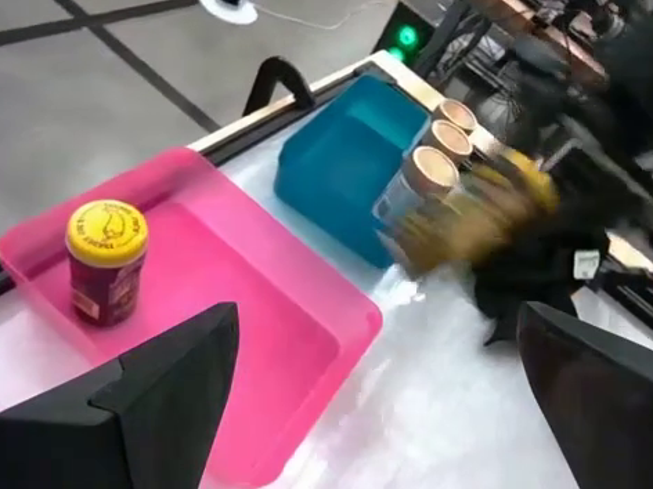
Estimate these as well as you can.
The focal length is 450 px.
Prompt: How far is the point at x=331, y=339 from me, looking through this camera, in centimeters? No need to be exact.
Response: 45 centimeters.

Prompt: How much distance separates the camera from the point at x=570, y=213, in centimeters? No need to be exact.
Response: 30 centimeters.

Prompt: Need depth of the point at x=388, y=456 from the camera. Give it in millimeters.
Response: 401 millimeters.

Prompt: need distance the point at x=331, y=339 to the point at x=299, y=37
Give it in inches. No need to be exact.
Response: 96 inches.

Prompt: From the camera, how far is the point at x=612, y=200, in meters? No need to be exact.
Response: 0.28 meters.

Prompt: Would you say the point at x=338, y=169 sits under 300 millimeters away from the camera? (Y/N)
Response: N.

